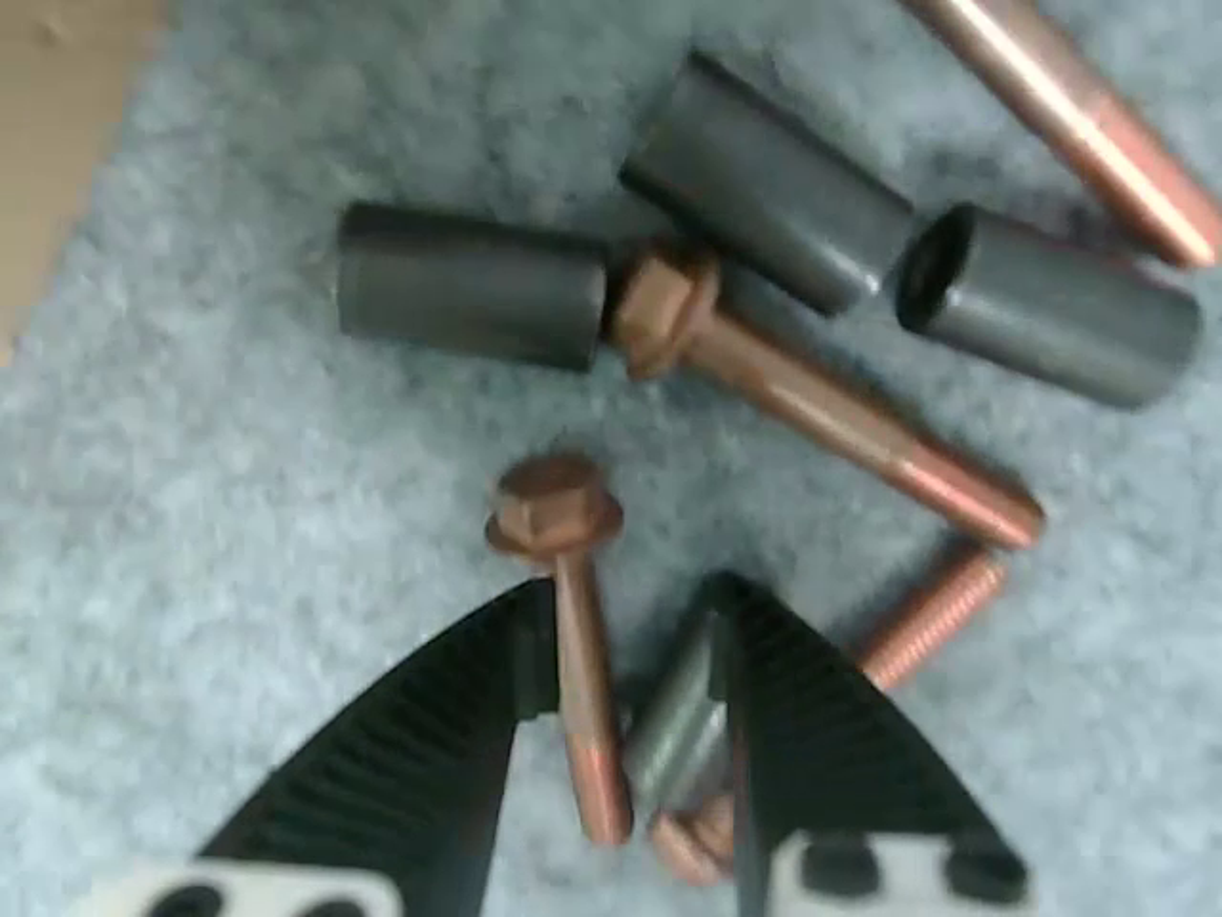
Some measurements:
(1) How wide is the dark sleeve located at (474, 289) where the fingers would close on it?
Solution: 1.7 centimetres
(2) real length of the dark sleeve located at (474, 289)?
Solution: 3.4 centimetres
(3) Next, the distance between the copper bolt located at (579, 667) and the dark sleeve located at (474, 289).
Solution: 6.3 centimetres
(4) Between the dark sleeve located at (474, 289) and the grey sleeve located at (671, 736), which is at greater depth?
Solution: the grey sleeve
